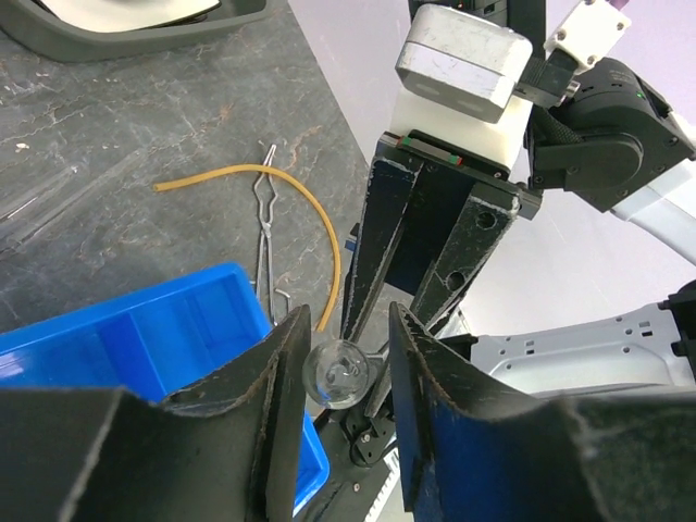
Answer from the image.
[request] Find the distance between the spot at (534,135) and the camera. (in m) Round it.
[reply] Around 0.24 meters.
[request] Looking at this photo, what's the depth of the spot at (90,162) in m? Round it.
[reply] Around 0.37 meters.
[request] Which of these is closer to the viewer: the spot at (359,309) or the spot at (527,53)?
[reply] The spot at (527,53).
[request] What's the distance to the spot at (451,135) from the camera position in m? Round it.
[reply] Around 0.19 meters.
